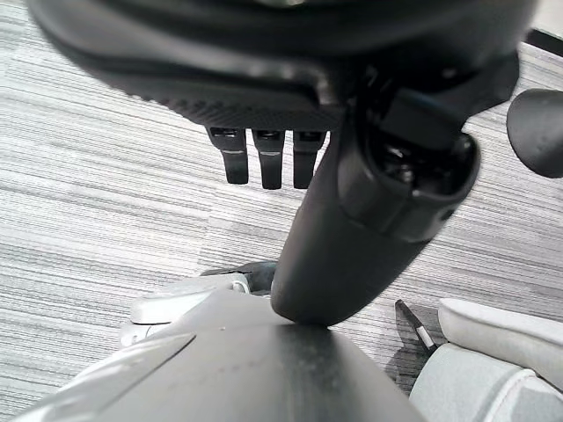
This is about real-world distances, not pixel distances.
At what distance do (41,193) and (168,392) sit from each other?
25.47 inches

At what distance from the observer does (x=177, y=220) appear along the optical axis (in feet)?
1.805

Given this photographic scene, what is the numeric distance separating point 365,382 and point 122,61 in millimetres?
95

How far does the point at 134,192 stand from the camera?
542mm

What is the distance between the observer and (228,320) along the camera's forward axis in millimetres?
132

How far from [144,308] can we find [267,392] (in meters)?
0.201

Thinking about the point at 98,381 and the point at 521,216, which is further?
the point at 521,216

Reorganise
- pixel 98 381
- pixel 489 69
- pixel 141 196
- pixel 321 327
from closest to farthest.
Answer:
pixel 489 69
pixel 98 381
pixel 321 327
pixel 141 196

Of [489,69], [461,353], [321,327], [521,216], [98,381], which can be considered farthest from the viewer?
[521,216]

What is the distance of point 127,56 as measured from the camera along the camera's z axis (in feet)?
0.154

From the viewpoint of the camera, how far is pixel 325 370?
79 millimetres

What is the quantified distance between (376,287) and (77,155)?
662 millimetres

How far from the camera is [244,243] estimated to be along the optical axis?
0.566m

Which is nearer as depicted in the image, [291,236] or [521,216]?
[291,236]

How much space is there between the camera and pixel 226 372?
80 mm

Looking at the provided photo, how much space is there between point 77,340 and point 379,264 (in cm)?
66.3

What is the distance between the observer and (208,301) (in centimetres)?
18.1

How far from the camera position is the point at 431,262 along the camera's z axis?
63.1 centimetres

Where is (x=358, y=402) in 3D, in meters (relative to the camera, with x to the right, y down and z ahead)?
(0.016, 0.045, 0.067)

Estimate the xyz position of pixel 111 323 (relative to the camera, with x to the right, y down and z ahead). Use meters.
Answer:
(-0.360, 0.202, 0.525)

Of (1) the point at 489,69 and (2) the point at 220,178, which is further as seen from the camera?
(2) the point at 220,178

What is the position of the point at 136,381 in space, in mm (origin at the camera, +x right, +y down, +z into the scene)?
(-45, 46, 77)

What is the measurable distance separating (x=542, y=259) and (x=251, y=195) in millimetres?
768
